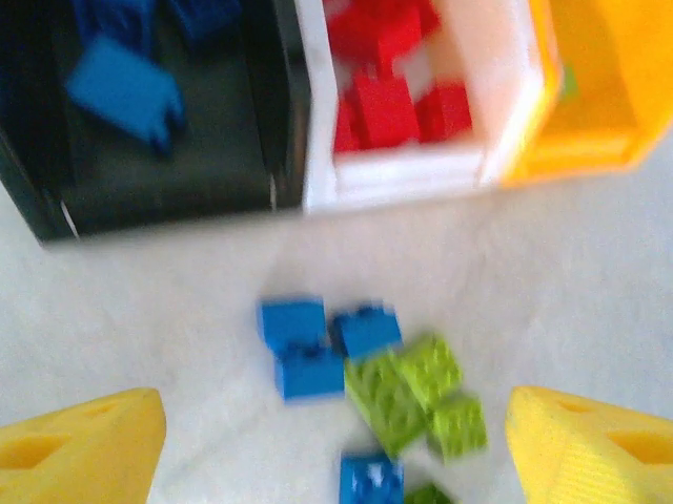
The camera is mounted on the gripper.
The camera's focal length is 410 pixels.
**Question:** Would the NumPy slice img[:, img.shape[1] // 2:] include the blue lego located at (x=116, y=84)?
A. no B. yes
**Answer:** A.

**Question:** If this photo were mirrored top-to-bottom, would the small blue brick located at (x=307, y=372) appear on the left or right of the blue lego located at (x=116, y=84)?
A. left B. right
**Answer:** B.

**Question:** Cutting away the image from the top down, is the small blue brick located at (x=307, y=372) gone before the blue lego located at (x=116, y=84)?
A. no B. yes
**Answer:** A.

